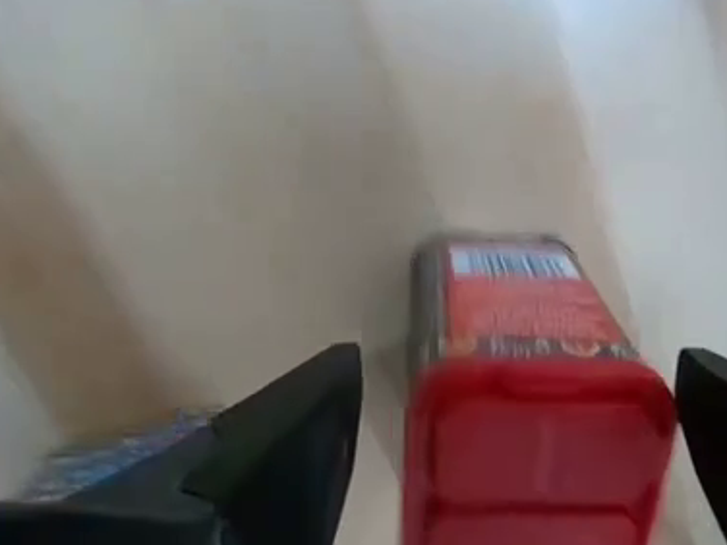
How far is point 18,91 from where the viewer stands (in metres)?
0.175

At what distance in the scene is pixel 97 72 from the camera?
0.171 metres

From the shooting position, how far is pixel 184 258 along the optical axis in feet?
0.621

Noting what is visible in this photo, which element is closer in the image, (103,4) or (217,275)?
(103,4)

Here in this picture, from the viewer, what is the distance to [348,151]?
17.3cm

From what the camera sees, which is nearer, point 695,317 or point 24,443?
point 695,317

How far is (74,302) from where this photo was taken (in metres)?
0.198

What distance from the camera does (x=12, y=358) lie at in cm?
20.7

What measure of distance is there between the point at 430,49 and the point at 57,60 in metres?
0.095

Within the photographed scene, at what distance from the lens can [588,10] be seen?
0.502ft

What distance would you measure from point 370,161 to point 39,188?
0.296 ft

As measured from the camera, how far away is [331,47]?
163mm

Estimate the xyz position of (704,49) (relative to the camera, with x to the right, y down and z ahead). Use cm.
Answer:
(9.0, -6.0, 15.4)

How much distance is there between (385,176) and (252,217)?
1.55 inches

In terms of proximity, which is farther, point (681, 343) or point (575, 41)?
point (681, 343)

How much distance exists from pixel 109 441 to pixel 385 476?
0.089 m

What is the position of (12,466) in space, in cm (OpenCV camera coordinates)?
(-11.3, 6.3, 22.3)

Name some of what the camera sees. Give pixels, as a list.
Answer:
- red paprika pack (536, 377)
